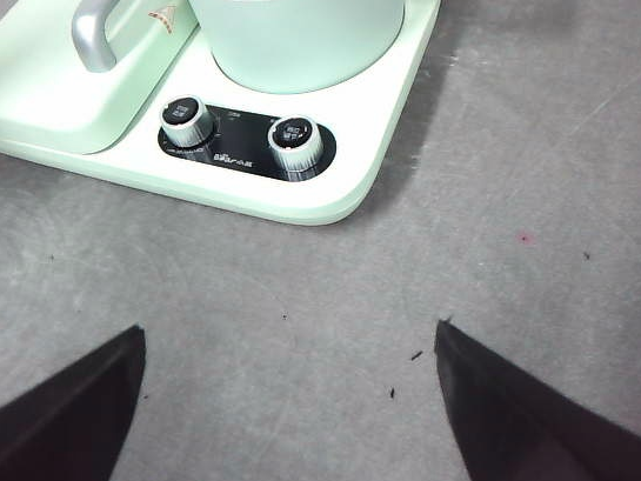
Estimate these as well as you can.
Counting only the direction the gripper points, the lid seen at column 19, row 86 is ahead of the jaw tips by 305 millimetres.
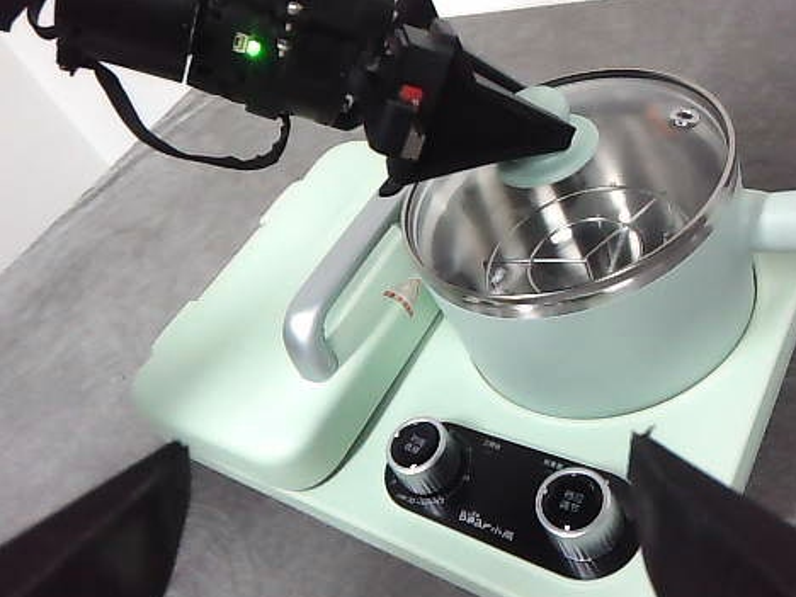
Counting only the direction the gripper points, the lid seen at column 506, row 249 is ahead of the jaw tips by 252 millimetres.
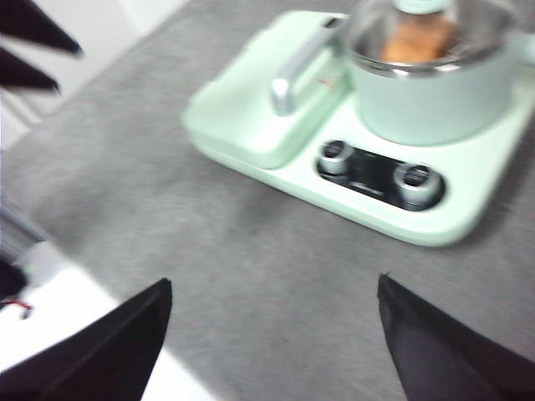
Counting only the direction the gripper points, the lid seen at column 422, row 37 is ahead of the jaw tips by 268 millimetres.
